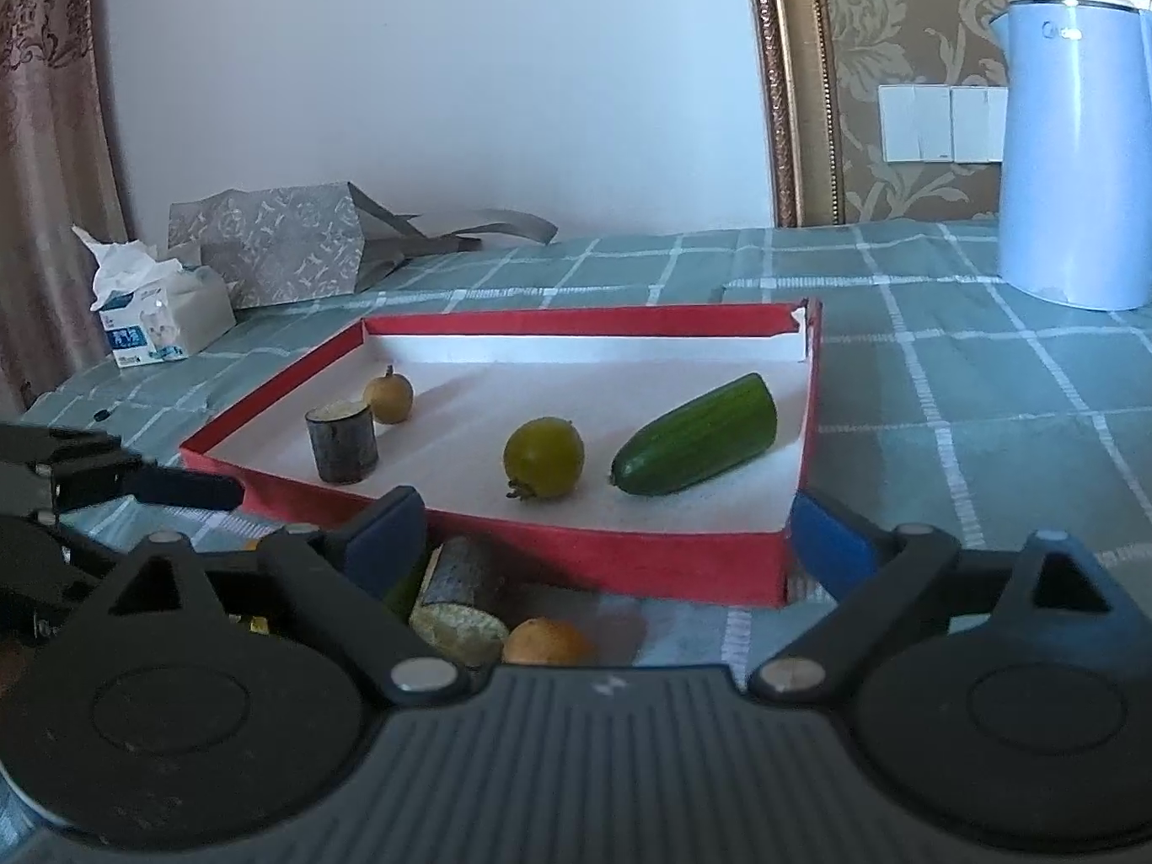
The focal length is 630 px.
To drag the white wall switch @ (971, 136) away from the cucumber @ (722, 429), should I pull it leftward in the picture?
A) yes
B) no
B
In pixel coordinates where y counts downward from the top row, which of the cucumber @ (722, 429) or the blue kettle @ (1088, 216) has the smaller y value?
A) the cucumber
B) the blue kettle
B
After a horizontal flip of the picture, would the cucumber @ (722, 429) sit further to the left or right than the white wall switch @ (971, 136)?
A) left
B) right
B
Suppose the blue kettle @ (1088, 216) gets bumped leftward in the photo. Does that move it toward the centre?
A) no
B) yes
B
